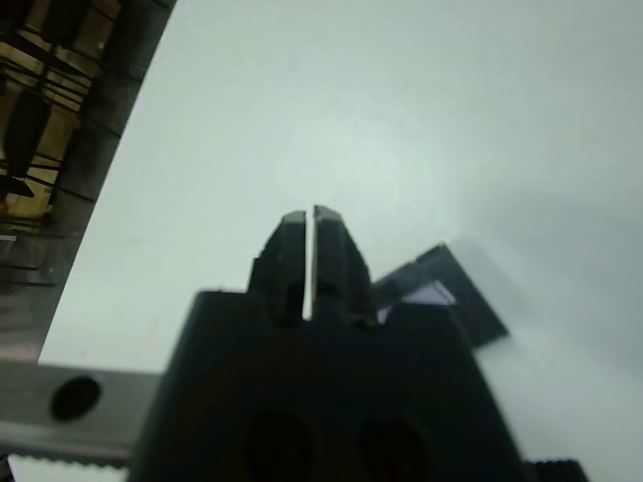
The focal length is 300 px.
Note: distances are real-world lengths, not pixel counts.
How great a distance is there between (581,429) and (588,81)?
0.192 metres

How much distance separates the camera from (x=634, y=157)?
0.151 metres

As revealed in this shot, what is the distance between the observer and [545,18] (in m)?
0.181

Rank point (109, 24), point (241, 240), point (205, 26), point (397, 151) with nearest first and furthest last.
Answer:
point (397, 151) < point (241, 240) < point (205, 26) < point (109, 24)

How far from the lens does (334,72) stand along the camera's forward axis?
25.8 centimetres

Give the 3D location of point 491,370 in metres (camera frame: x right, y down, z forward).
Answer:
(0.107, 0.074, 0.171)

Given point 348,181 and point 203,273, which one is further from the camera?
point 203,273

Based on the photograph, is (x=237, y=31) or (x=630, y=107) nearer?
(x=630, y=107)

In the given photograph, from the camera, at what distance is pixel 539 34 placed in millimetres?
182

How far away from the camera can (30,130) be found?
1730 millimetres

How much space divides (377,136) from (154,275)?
0.293m

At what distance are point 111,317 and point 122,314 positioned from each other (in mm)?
27

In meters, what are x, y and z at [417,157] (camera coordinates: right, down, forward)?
(0.079, -0.061, 0.211)

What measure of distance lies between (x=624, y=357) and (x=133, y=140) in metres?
0.533

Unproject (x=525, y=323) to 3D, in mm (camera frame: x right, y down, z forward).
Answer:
(124, 46, 166)

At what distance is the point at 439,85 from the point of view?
0.210m

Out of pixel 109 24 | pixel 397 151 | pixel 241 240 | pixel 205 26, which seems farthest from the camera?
pixel 109 24

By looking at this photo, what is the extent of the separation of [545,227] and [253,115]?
0.262m

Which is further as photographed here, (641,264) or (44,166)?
(44,166)

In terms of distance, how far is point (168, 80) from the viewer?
0.392m

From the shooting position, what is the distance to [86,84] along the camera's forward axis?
2.067 m

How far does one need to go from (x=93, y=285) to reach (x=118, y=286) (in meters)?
0.067

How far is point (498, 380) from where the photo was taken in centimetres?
16.9
